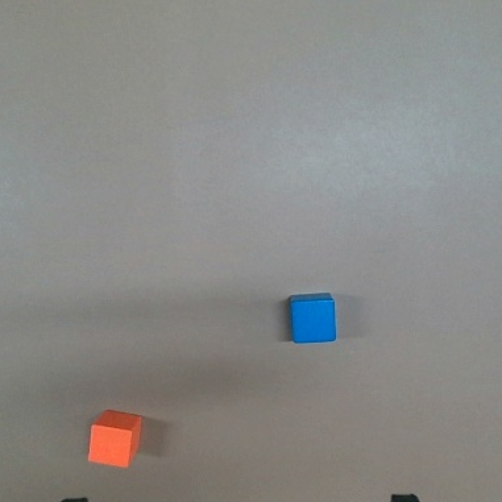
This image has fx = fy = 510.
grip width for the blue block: 49 millimeters.
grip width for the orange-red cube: 56 millimeters.
